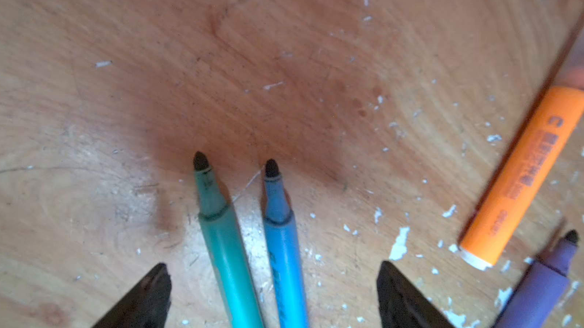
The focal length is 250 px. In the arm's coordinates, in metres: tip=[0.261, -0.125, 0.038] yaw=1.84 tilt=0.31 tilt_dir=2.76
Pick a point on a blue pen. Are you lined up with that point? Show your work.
Blue pen: at (279, 222)
Where the gripper would land: (256, 233)
Gap right in the picture ~ 0.008 m
Gap up in the picture ~ 0.011 m
Picture right, in the arm's axes = (cos(yaw), sin(yaw)) = (cos(1.84), sin(1.84)) = (-0.266, 0.964)
Picture up, in the arm's axes = (-sin(yaw), cos(yaw)) = (-0.964, -0.266)
Move = gap right * picture right + gap up * picture up = 0.008 * (-0.266, 0.964) + 0.011 * (-0.964, -0.266) = (-0.013, 0.005) m
Goal = tip + move = (0.261, -0.125) + (-0.013, 0.005) = (0.248, -0.120) m
Length of the move = sqrt((-0.013)**2 + 0.005**2) = 0.014 m
Lined up (within 0.02 m)? 0.014 < 0.02, so yes
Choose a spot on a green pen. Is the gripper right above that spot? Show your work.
Green pen: at (218, 224)
Where the gripper would land: (256, 233)
Gap right in the picture ~ -0.018 m
Gap up in the picture ~ 0.014 m
Picture right, in the arm's axes = (cos(yaw), sin(yaw)) = (cos(1.84), sin(1.84)) = (-0.266, 0.964)
Picture up, in the arm's axes = (-sin(yaw), cos(yaw)) = (-0.964, -0.266)
Move = gap right * picture right + gap up * picture up = -0.018 * (-0.266, 0.964) + 0.014 * (-0.964, -0.266) = (-0.009, -0.021) m
Goal = tip + move = (0.261, -0.125) + (-0.009, -0.021) = (0.252, -0.146) m
Length of the move = sqrt((-0.009)**2 + (-0.021)**2) = 0.023 m
Lined up (within 0.02 m)? 0.023 >= 0.02, so no
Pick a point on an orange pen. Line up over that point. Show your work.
Orange pen: at (551, 125)
Where the gripper would land: (256, 233)
Gap right in the picture ~ 0.147 m
Gap up in the picture ~ 0.049 m
Picture right, in the arm's axes = (cos(yaw), sin(yaw)) = (cos(1.84), sin(1.84)) = (-0.266, 0.964)
Picture up, in the arm's axes = (-sin(yaw), cos(yaw)) = (-0.964, -0.266)
Move = gap right * picture right + gap up * picture up = 0.147 * (-0.266, 0.964) + 0.049 * (-0.964, -0.266) = (-0.086, 0.129) m
Goal = tip + move = (0.261, -0.125) + (-0.086, 0.129) = (0.175, 0.004) m
Length of the move = sqrt((-0.086)**2 + 0.129**2) = 0.155 m
Already lined up (within 0.02 m)? 0.155 >= 0.02, so no
